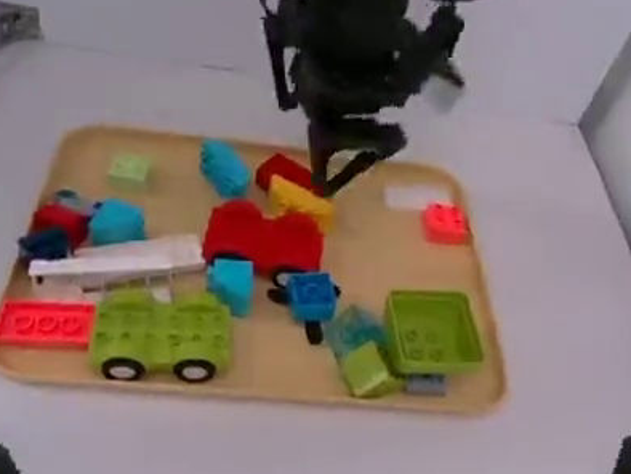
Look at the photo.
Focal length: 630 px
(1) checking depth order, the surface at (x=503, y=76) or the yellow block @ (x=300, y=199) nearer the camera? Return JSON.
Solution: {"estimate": "yellow block @ (x=300, y=199)"}
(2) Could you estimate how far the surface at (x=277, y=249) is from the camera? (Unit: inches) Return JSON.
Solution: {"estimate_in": 19.8}
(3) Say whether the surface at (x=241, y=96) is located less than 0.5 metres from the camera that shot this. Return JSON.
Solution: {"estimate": false}
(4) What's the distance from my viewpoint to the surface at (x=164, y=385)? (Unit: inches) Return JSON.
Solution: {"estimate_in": 16.9}
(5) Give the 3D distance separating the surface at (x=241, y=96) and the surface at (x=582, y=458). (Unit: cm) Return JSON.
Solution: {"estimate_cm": 47.3}
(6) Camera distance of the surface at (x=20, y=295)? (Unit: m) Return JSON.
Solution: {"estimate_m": 0.458}
